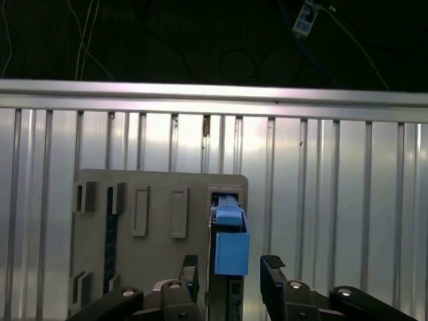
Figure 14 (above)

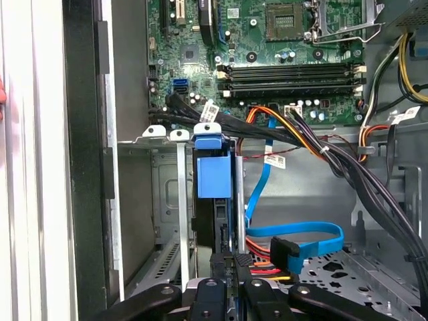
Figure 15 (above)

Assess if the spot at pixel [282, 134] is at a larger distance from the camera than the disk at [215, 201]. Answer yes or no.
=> yes
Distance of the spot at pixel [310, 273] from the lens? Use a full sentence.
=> The scene depth at the spot at pixel [310, 273] is 26.4 centimetres.
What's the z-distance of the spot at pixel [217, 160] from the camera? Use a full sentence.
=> From the viewpoint of this photo, the spot at pixel [217, 160] is 17.0 centimetres away.
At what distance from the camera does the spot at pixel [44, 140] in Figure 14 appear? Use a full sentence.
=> The photo places the spot at pixel [44, 140] in Figure 14 at a depth of 33.4 centimetres.
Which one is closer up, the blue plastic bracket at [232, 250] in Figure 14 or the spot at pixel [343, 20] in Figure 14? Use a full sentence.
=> Of the blue plastic bracket at [232, 250] in Figure 14 and the spot at pixel [343, 20] in Figure 14, nearest the camera position is the blue plastic bracket at [232, 250] in Figure 14.
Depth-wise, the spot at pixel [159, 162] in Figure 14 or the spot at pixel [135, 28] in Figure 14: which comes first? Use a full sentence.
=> Weighing the spot at pixel [159, 162] in Figure 14 against the spot at pixel [135, 28] in Figure 14 for camera distance, the nearer is the spot at pixel [159, 162] in Figure 14.
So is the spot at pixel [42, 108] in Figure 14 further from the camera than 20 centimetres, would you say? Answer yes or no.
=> yes
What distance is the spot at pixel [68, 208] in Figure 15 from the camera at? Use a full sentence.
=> From the lens, the spot at pixel [68, 208] in Figure 15 is about 34.5 centimetres away.
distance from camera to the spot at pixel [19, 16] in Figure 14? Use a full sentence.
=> From the lens, the spot at pixel [19, 16] in Figure 14 is about 121.2 centimetres away.
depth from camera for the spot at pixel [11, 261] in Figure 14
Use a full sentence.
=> Along the camera's viewing axis, the spot at pixel [11, 261] in Figure 14 is 33.1 centimetres out.
